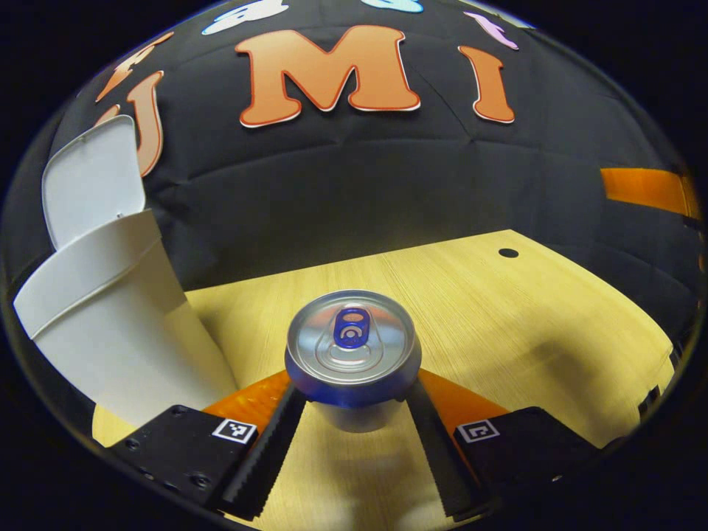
**Can you see the upright pop can? (Y/N)**
Y

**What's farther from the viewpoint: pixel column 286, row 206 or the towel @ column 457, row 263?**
towel not visible

